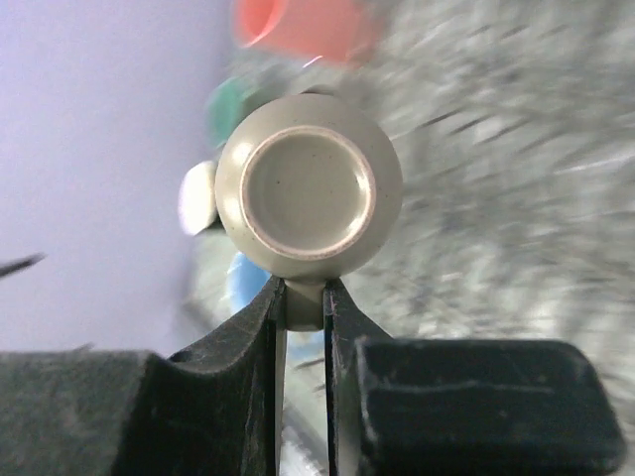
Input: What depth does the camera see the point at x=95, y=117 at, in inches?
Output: 24.0 in.
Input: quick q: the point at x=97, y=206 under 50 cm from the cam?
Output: No.
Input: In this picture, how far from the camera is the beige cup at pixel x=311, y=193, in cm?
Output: 11.6 cm.
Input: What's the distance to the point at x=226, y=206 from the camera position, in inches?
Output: 4.7 in.
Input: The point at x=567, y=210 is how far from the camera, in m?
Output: 0.274 m.
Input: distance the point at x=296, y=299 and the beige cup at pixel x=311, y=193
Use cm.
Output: 3.8 cm.
